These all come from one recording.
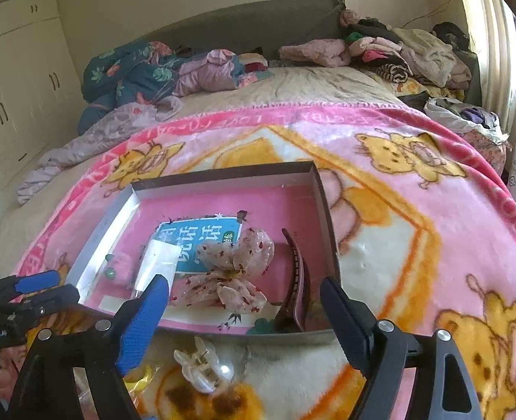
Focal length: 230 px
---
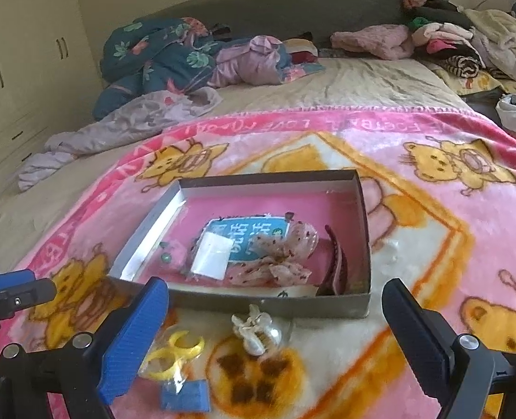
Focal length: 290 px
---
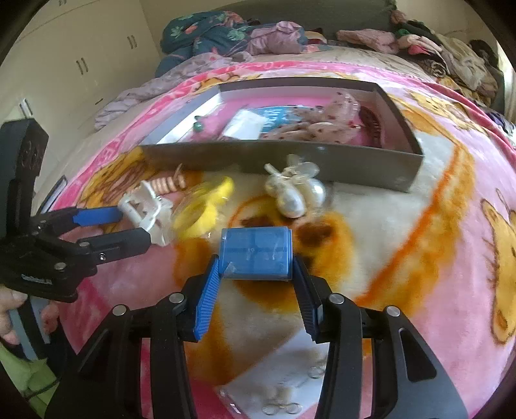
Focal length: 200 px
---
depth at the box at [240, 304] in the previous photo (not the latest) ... 10.6in.
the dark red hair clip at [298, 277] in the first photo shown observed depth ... 6.9in.
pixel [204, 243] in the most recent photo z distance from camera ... 5.8in.
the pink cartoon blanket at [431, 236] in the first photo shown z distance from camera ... 8.4in.
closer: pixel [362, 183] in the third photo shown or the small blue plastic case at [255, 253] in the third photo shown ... The small blue plastic case at [255, 253] in the third photo shown.
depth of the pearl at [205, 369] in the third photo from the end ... 5.4in.
